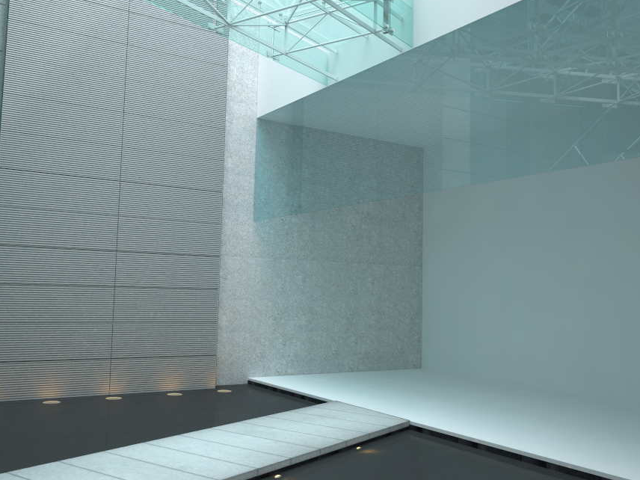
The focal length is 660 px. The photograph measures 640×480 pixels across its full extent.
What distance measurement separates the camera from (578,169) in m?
6.26

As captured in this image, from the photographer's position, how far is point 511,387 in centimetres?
641

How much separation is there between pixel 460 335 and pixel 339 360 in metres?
1.38

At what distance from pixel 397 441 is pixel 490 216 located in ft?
11.7

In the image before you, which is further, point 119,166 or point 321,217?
point 321,217

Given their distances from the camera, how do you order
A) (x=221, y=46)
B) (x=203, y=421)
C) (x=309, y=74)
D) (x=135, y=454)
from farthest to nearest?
(x=221, y=46) → (x=309, y=74) → (x=203, y=421) → (x=135, y=454)

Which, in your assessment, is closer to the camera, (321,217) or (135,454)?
(135,454)

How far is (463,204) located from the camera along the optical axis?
7.47 meters

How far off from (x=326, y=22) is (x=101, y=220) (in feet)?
8.36

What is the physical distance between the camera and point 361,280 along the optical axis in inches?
294

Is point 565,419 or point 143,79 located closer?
point 565,419

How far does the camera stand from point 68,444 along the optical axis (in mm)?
3883

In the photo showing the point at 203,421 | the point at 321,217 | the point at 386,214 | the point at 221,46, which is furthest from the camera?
the point at 386,214

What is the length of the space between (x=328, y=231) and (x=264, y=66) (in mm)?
1875

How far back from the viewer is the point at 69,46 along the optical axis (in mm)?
5656

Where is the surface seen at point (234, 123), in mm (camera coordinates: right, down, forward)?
(-870, -1180, 6696)

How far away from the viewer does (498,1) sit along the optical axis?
415cm

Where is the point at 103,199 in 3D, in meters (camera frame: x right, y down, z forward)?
(-1.89, -0.36, 5.74)

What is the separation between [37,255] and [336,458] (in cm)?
315

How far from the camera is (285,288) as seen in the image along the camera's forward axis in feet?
22.7

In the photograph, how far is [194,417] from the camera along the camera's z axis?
4.80 metres

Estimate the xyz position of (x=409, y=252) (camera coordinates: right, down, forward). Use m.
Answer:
(1.06, 0.15, 7.88)

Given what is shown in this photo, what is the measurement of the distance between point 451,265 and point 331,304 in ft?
4.82
